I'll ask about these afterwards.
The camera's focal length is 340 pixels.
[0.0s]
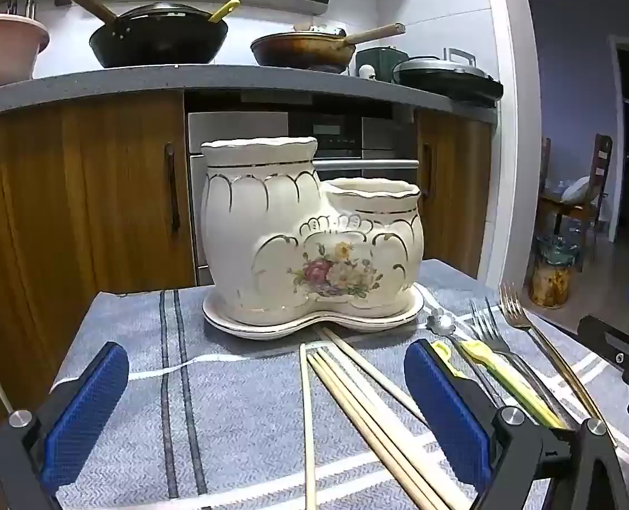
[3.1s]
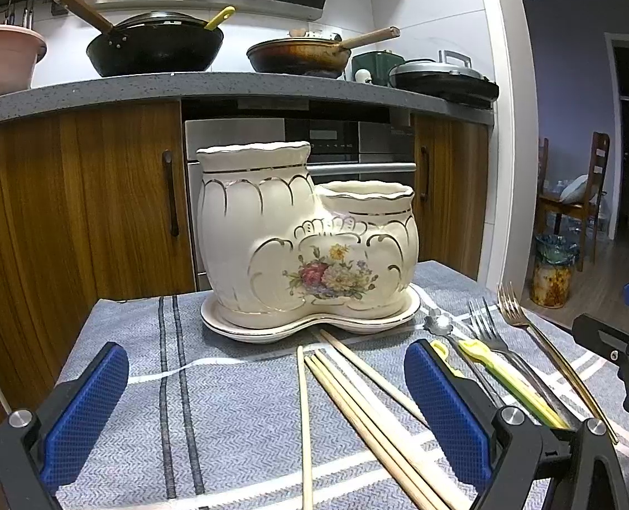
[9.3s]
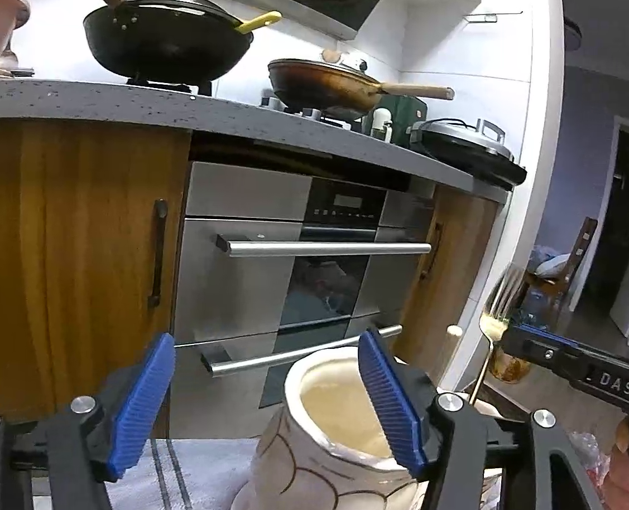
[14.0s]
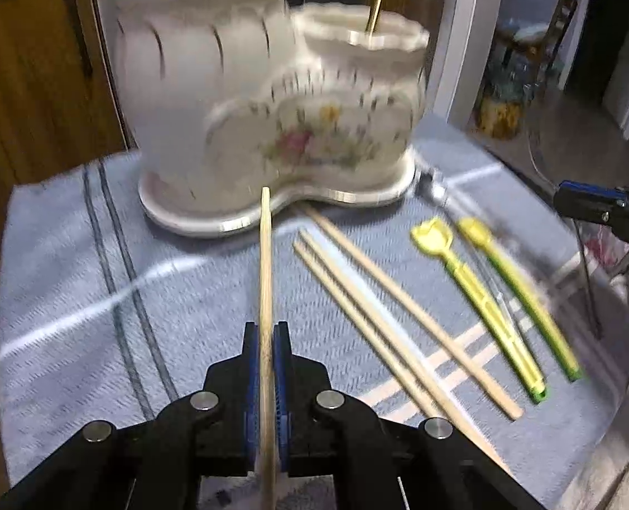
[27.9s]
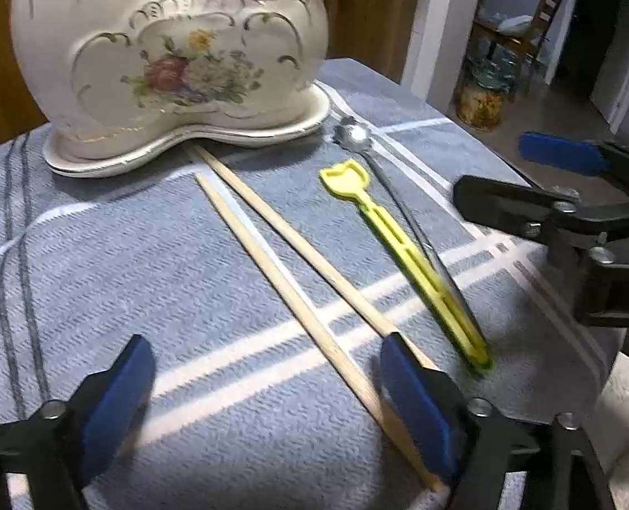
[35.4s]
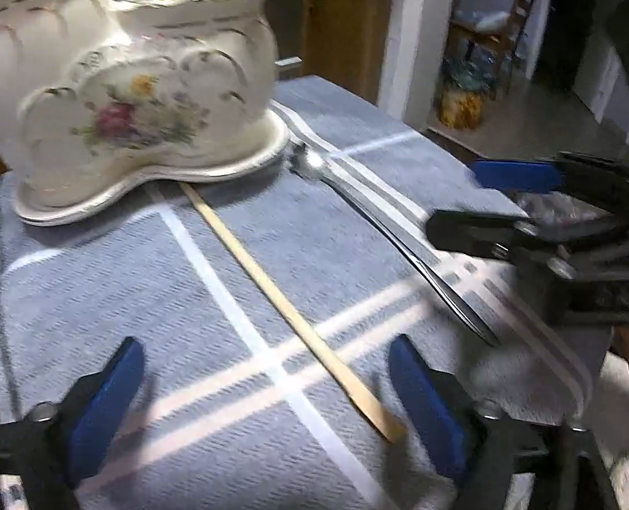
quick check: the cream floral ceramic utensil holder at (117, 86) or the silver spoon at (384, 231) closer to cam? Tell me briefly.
The cream floral ceramic utensil holder, I think.

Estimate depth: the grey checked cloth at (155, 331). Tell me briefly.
It's roughly 5.4 in from the lens.

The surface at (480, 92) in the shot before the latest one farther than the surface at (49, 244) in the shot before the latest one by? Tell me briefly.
Roughly 43.5 in farther from the camera.

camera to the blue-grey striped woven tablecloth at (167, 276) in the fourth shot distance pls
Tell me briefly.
It's roughly 7.2 in from the lens.

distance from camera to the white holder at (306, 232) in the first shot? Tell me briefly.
I'd estimate 9.1 in.

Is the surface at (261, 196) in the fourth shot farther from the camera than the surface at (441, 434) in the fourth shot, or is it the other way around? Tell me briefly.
The surface at (261, 196) in the fourth shot.

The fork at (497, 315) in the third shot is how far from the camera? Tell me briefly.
Estimated at 9.3 in.

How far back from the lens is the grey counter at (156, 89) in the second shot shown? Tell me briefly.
Maybe 18.5 in.

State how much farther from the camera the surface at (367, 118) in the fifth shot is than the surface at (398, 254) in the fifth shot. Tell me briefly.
Estimated 3.5 in.

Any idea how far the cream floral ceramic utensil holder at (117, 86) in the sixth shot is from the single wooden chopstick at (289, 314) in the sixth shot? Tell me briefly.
5.3 in or so.

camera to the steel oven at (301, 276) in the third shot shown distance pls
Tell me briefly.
It's 23.8 in away.

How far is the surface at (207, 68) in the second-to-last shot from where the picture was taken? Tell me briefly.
The camera is 5.7 in from the surface at (207, 68) in the second-to-last shot.

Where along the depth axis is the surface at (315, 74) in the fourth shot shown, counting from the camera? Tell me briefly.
Somewhere near 5.8 in.

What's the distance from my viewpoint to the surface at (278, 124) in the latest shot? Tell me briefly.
Approximately 8.6 in.

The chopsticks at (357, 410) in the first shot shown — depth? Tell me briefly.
I'd say 7.7 in.

